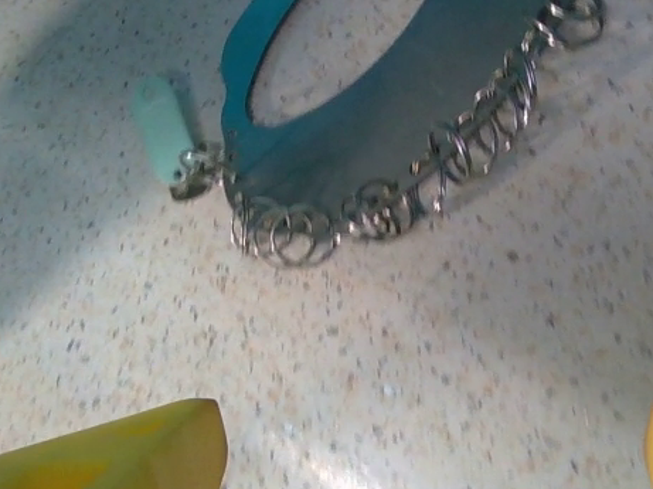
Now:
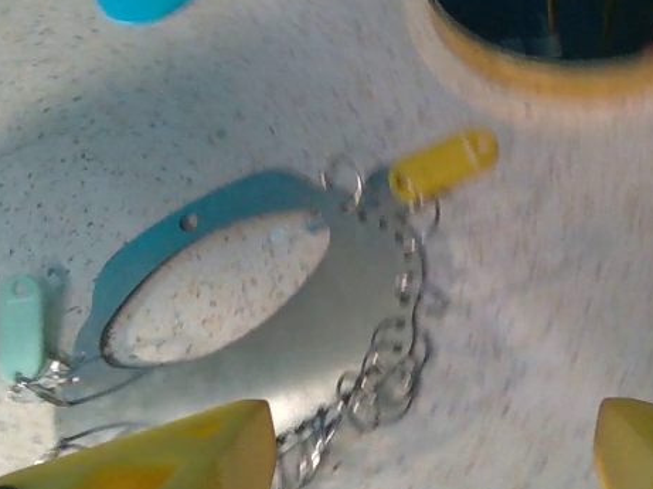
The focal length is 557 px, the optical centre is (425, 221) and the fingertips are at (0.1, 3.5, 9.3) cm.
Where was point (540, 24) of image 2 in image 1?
out of view
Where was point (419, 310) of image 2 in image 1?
out of view
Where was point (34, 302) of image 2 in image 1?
[169, 101]
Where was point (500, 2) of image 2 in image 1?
out of view
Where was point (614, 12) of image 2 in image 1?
out of view
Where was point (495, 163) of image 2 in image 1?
out of view
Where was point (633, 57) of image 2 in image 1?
out of view
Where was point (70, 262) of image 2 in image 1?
[187, 66]
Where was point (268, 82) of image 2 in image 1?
out of view
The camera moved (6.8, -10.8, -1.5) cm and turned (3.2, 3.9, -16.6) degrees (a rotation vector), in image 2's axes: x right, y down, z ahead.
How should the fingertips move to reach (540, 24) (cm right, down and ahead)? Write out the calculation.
In image 1: out of view, so can't triangulate
Depth by eye ≈ 23.4 cm
Right of the camera = (x - centre x) × depth / focal length = (540 - 425) × 23.4 / 557 = 4.8 cm
Down from the camera = (y - centre y) × depth / focal length = (24 - 221) × 23.4 / 557 = -8.3 cm
From the fingertips = (right, down, depth) - fingertips = (4.8, -8.3, 23.4) - (0.1, 3.5, 9.3) = (4.7, -11.8, 14.1) cm
Between the fingers? no
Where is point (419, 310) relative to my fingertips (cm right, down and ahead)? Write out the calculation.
In image 1: out of view, so can't triangulate
Depth by eye ≈ 22.5 cm
Right of the camera = (x - centre x) × depth / focal length = (419 - 425) × 22.5 / 557 = -0.2 cm
Down from the camera = (y - centre y) × depth / focal length = (310 - 221) × 22.5 / 557 = 3.6 cm
From the fingertips = (right, down, depth) - fingertips = (-0.2, 3.6, 22.5) - (0.1, 3.5, 9.3) = (-0.3, 0.1, 13.2) cm
Between the fingers? no
